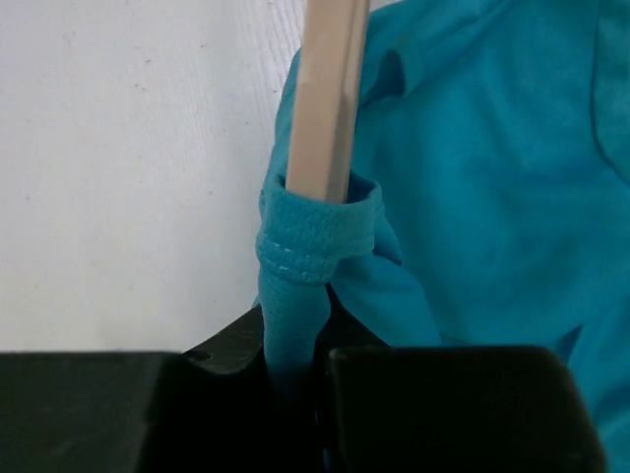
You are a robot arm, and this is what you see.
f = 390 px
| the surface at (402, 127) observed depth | 23 centimeters |
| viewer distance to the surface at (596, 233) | 20 centimeters |
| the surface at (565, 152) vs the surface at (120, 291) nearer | the surface at (565, 152) |
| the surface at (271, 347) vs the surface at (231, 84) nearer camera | the surface at (271, 347) |
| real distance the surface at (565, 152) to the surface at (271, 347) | 21 centimeters |
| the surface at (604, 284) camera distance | 20 centimeters |
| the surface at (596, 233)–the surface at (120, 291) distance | 33 centimeters |
